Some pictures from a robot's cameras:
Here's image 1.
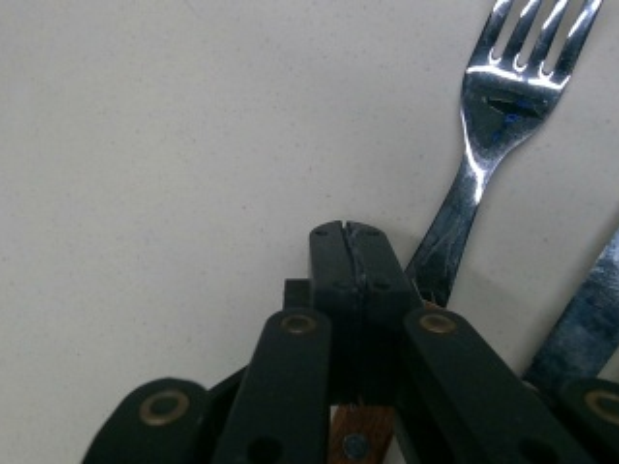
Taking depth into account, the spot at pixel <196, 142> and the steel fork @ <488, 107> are 8.2 centimeters apart.
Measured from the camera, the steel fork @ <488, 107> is 10.9 centimeters away.
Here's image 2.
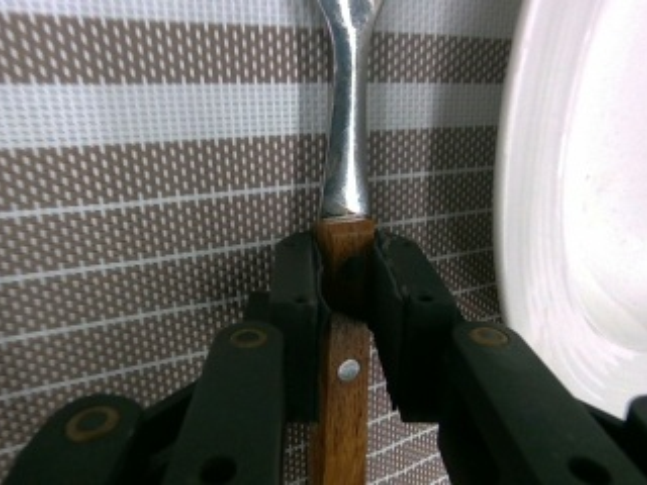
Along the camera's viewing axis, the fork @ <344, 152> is 8.9 centimeters out.
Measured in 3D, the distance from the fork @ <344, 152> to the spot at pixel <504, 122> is 3.0 centimeters.
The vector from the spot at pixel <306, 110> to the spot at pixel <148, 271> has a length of 5.0 centimeters.
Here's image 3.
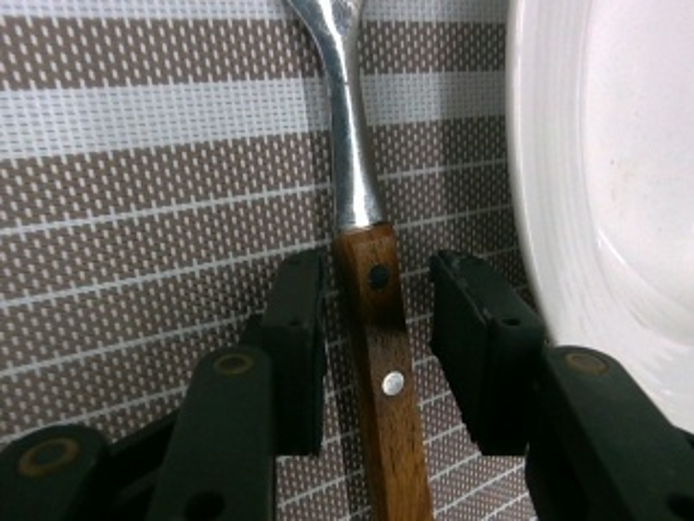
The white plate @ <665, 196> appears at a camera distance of 15.2 centimeters.
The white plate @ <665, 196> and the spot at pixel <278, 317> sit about 14.1 centimeters from each other.
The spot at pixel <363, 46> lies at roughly 10.4 centimeters from the camera.
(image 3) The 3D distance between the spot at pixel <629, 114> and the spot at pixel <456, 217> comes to 6.4 centimeters.
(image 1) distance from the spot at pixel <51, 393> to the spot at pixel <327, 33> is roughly 13.7 centimeters
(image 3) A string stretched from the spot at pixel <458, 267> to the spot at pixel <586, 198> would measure 3.9 centimeters.
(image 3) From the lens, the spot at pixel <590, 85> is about 12.7 centimeters away.
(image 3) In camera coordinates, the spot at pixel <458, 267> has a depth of 9.2 centimeters.
